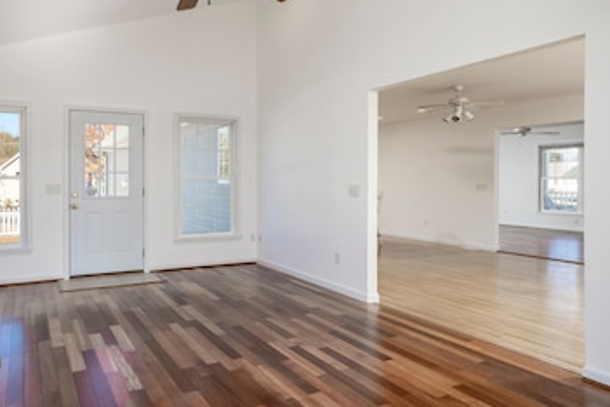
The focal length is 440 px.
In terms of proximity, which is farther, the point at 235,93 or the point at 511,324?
the point at 235,93

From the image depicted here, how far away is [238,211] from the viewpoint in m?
6.20

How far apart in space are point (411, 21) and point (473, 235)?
5.44 m

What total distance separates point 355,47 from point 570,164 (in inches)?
356

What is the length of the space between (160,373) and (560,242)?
345 inches

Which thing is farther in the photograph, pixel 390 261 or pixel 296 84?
pixel 390 261

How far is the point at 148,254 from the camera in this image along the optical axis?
17.8 ft

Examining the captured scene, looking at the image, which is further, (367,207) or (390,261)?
(390,261)

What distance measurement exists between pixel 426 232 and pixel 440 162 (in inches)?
55.6

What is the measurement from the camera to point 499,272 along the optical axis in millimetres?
6366

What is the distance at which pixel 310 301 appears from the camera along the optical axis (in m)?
4.47

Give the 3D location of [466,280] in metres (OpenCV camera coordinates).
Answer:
(1.84, 0.90, 5.75)

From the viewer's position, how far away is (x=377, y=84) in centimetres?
435

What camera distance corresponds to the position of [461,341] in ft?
11.8

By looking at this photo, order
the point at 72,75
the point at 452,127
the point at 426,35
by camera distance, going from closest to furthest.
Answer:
1. the point at 426,35
2. the point at 72,75
3. the point at 452,127

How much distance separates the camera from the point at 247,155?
20.4ft

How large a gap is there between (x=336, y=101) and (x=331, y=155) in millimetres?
586

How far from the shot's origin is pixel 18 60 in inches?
174

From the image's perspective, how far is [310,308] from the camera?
4240 millimetres

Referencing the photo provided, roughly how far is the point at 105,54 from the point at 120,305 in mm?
3049

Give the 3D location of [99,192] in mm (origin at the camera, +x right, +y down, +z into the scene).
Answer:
(-2575, -142, 5083)

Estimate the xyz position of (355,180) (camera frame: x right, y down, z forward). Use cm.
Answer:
(46, -25, 462)

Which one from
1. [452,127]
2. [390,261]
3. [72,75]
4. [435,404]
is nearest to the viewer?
[435,404]
